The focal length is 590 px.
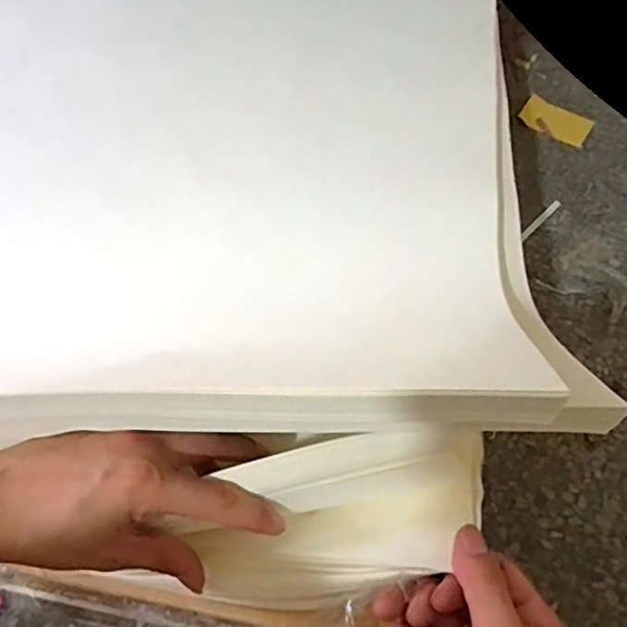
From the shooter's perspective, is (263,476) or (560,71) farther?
(560,71)

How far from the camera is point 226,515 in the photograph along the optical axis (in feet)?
1.071

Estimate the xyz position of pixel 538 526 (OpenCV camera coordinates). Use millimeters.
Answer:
(202, 191, 527)

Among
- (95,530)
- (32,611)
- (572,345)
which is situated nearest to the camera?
(95,530)

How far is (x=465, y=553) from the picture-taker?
0.314 metres

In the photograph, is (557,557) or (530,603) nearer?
(530,603)

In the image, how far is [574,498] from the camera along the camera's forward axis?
1.777ft

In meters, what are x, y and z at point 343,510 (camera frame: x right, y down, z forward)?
(0.019, 0.127, 0.379)

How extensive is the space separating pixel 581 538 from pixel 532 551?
0.157ft

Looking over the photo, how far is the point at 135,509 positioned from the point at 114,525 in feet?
0.046

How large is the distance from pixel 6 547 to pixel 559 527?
1.466ft

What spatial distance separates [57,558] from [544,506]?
41.7cm

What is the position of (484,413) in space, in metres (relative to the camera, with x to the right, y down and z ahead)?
(0.073, 0.043, 0.251)

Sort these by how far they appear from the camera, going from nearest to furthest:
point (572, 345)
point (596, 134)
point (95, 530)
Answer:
point (95, 530) < point (572, 345) < point (596, 134)

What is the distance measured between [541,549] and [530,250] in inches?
13.48

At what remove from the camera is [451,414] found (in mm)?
253

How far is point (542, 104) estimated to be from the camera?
2.763ft

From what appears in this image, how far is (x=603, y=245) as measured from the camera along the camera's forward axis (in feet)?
2.322

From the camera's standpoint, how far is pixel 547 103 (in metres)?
0.838

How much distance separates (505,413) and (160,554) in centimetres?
21.6

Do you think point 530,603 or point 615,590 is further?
point 615,590

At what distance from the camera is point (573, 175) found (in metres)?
0.772

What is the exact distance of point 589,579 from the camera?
1.649 ft
